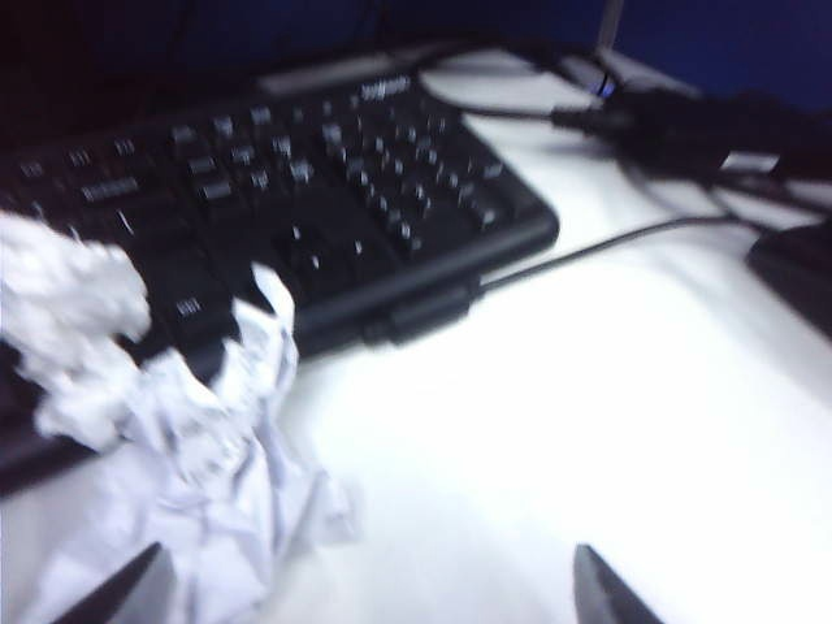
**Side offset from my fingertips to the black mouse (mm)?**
right 162

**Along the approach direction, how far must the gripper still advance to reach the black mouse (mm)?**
169

